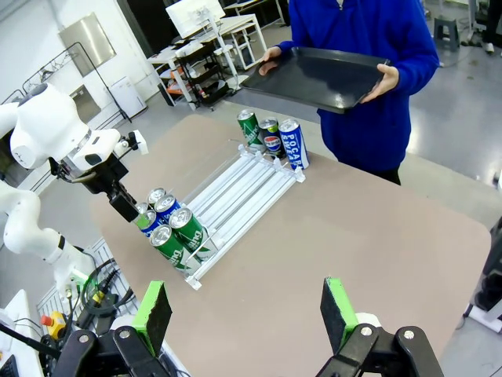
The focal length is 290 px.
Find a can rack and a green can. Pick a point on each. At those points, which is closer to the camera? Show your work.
Can rack: at (236, 195), depth ≈ 74.3 cm
Green can: at (183, 223), depth ≈ 54.0 cm
Compare the depths: 54.0 < 74.3
Closer to the camera: green can
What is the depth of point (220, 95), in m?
3.17
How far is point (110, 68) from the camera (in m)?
3.66
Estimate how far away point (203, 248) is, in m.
0.60
